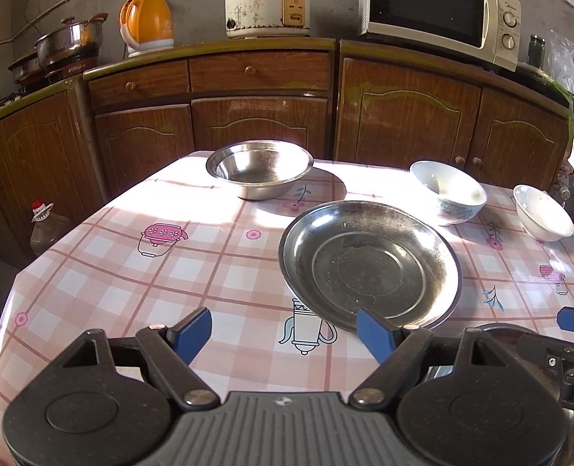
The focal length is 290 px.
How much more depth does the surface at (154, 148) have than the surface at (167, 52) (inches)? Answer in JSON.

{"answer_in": 6.6}

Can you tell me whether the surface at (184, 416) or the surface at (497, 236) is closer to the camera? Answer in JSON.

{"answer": "surface at (184, 416)"}

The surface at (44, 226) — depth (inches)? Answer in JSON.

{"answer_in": 26.6}

